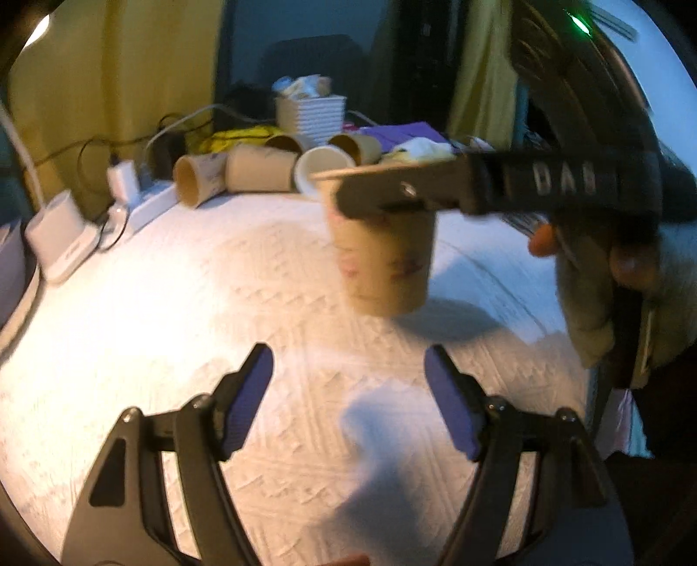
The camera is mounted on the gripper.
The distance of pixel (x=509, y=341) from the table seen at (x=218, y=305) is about 0.25 m.
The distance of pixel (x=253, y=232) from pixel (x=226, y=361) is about 0.15 m.
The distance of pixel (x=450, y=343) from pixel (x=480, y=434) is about 0.13 m.
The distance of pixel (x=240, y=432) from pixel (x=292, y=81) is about 0.50 m.
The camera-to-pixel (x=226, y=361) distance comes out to 0.16 m.
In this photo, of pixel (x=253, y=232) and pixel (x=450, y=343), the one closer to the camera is pixel (x=450, y=343).
